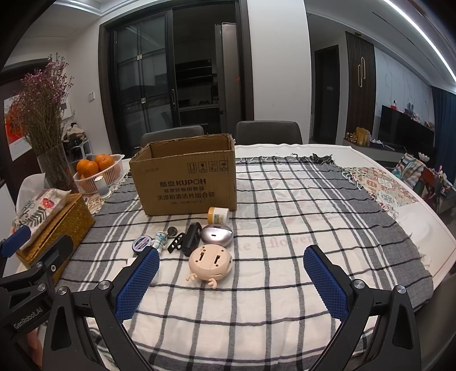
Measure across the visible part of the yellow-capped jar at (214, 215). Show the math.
Actual size ≈ 4.3 cm
Edges: (207, 215), (228, 217)
Size in the image = sqrt((228 - 207)^2 + (217 - 215)^2) = 21 px
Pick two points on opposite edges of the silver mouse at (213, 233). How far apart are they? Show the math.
Actual size ≈ 6.1 cm
Edges: (201, 232), (233, 237)
Size in the image = sqrt((233 - 201)^2 + (237 - 232)^2) = 32 px
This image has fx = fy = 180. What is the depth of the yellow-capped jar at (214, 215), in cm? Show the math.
Distance from the camera = focal length * actual size / size in the image = 180 * 4.3 / 21 = 36.9 cm
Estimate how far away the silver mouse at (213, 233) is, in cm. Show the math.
Distance from the camera = focal length * actual size / size in the image = 180 * 6.1 / 32 = 34.3 cm
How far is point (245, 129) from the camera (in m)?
0.88
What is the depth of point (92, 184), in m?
0.52
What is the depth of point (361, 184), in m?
0.48
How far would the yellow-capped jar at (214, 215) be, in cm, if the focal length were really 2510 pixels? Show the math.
Distance from the camera = focal length * actual size / size in the image = 2510 * 4.3 / 21 = 514.0 cm
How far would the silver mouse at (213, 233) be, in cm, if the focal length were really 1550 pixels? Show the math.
Distance from the camera = focal length * actual size / size in the image = 1550 * 6.1 / 32 = 295.5 cm
